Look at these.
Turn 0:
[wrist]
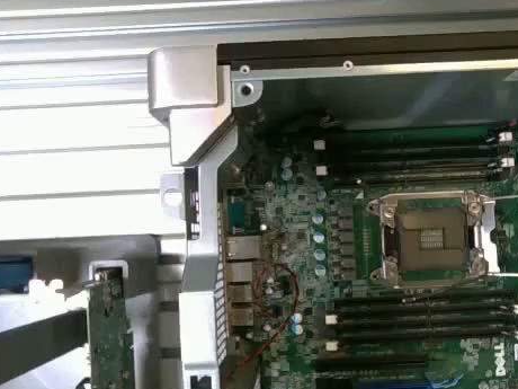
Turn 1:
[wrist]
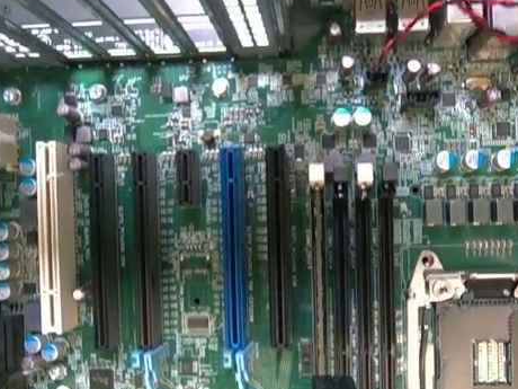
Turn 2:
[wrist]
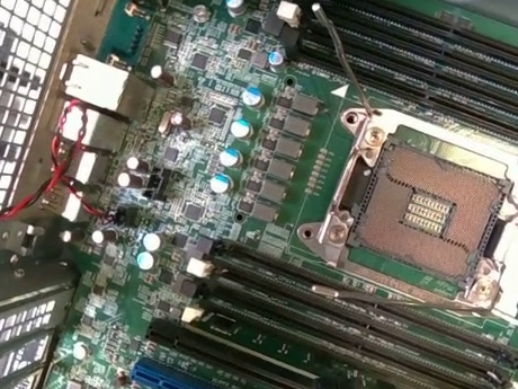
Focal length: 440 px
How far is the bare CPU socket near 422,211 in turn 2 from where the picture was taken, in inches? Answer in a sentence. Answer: The bare CPU socket near 422,211 in turn 2 appears at a camera distance of 7.8 inches.
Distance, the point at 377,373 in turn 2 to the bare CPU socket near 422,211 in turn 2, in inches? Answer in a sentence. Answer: The direct distance between the point at 377,373 in turn 2 and the bare CPU socket near 422,211 in turn 2 works out to 3.1 inches.
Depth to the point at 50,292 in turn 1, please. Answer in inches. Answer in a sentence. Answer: In camera coordinates, the point at 50,292 in turn 1 has a depth of 8.0 inches.
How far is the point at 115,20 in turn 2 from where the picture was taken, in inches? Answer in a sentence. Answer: The point at 115,20 in turn 2 is at a depth of 8.3 inches.
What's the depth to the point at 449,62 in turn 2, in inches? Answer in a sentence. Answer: The point at 449,62 in turn 2 has a depth from the camera of 7.6 inches.
